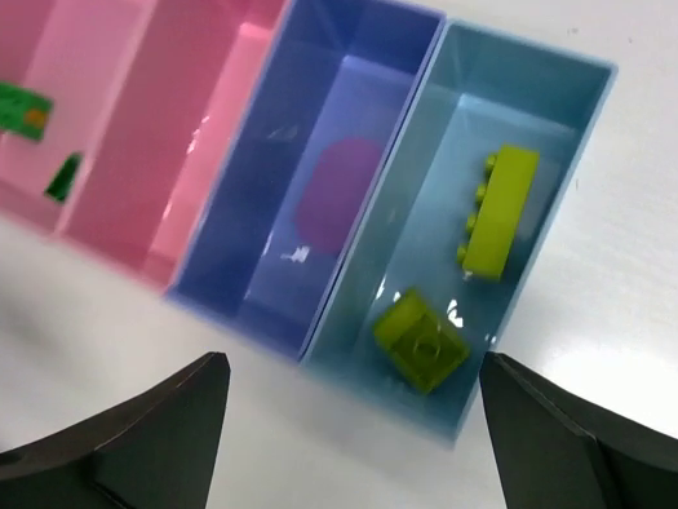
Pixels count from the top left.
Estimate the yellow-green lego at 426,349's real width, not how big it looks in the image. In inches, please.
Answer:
Edge to edge, the yellow-green lego at 426,349 spans 1.8 in.
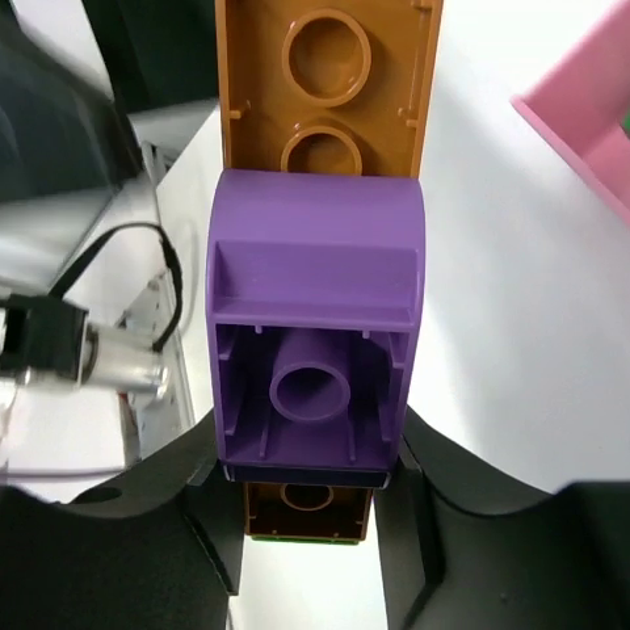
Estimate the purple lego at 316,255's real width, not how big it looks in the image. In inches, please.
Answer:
Edge to edge, the purple lego at 316,255 spans 1.3 in.
